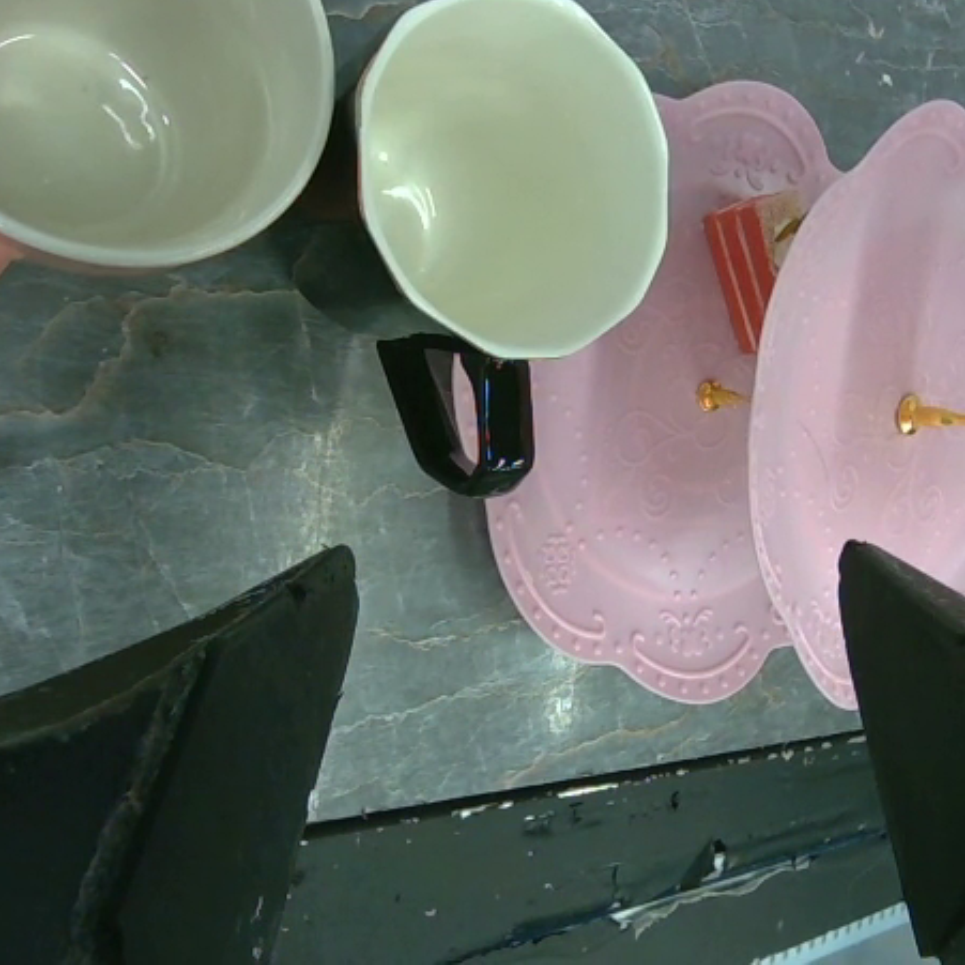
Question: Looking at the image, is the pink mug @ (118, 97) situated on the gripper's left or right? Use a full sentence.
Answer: Aligning the TCP with the pink mug @ (118, 97) requires a shift to the left.

